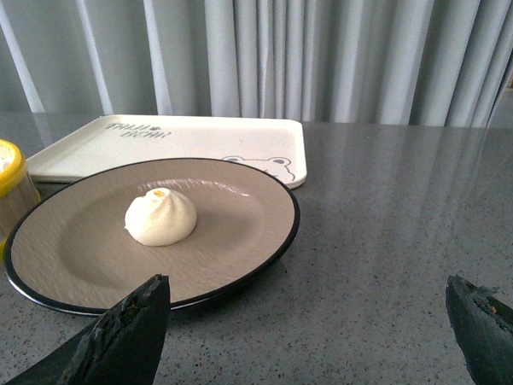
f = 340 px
gripper lateral delta to the plate at (74, 260): 16 cm left
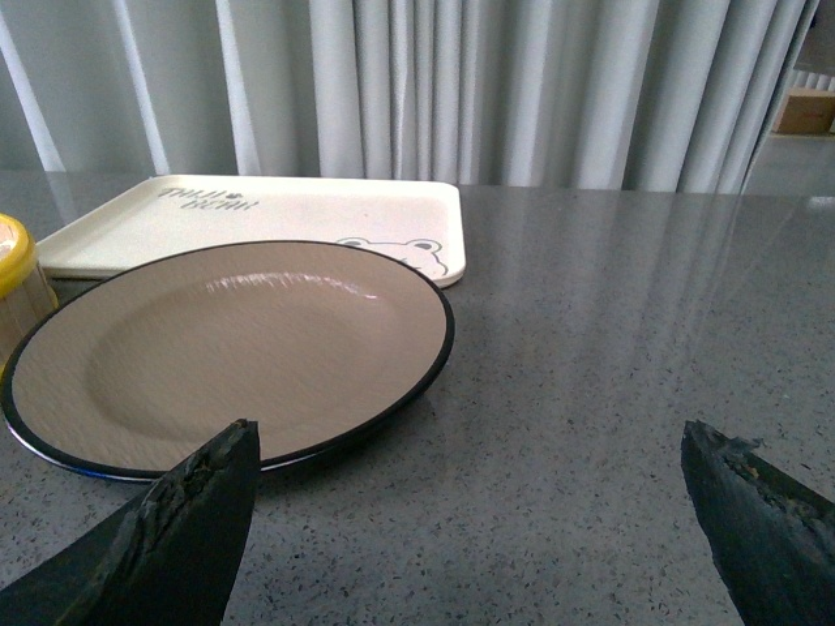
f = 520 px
gripper lateral delta to the round brown black-rimmed plate at (308, 339): 8 cm left
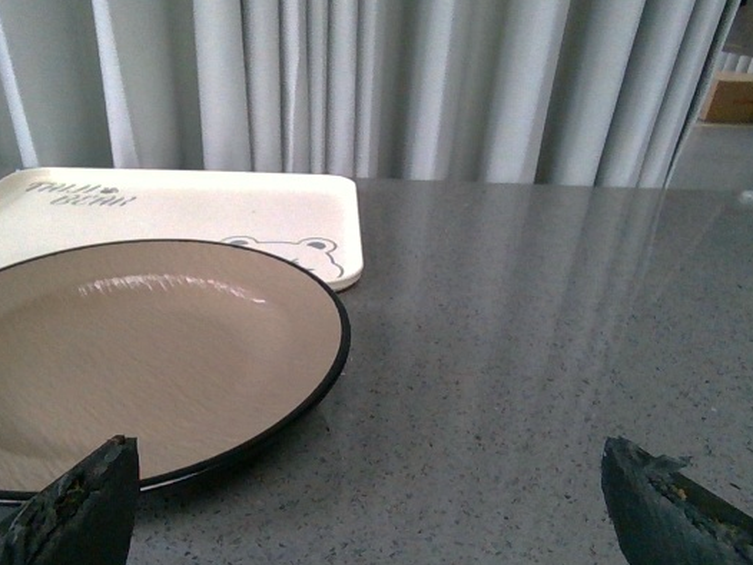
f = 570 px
gripper lateral delta to the round brown black-rimmed plate at (183, 346): 8 cm left
